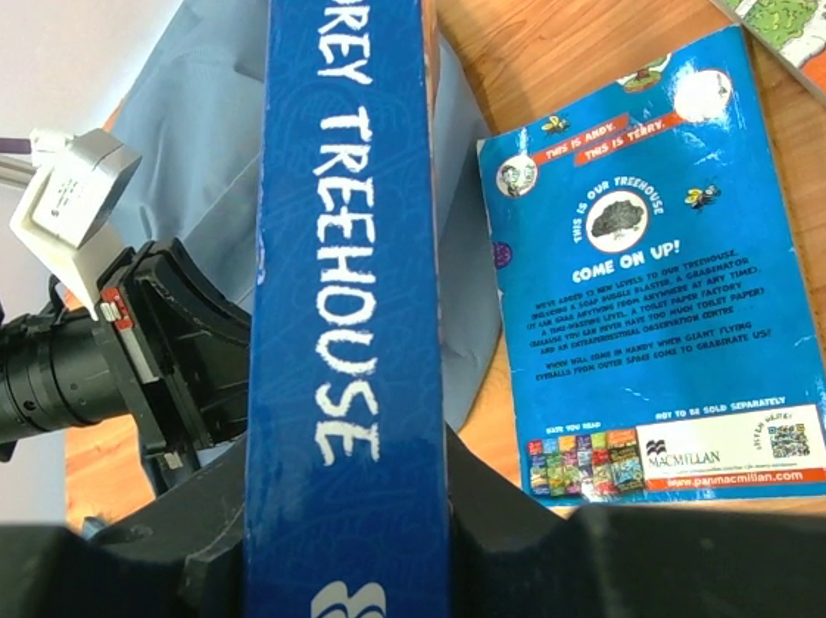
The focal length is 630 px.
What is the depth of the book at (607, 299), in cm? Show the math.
True size: about 12.6 cm
Opposite edges: (505, 322), (797, 257)
Size in the image = sqrt((797 - 505)^2 + (322 - 257)^2) = 299 px
Depth = focal length * true size / size in the image = 630 * 12.6 / 299 = 26.5 cm
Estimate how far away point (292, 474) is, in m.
0.074
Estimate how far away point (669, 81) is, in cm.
28.3
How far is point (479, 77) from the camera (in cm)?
39.3
